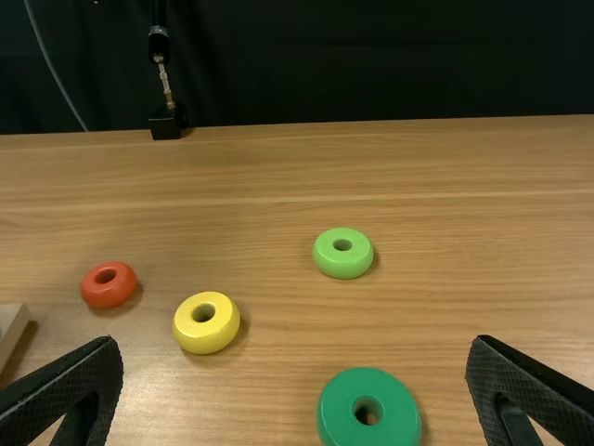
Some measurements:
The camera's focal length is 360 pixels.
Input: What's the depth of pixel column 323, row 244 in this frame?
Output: It's roughly 319 mm from the lens.
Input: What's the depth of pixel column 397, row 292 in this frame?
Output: It's roughly 296 mm from the lens.
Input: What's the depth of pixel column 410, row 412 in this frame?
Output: It's roughly 199 mm from the lens.
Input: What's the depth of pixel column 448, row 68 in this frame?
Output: It's roughly 599 mm from the lens.
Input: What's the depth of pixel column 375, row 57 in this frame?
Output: It's roughly 600 mm from the lens.
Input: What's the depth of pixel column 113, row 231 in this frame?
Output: It's roughly 386 mm from the lens.
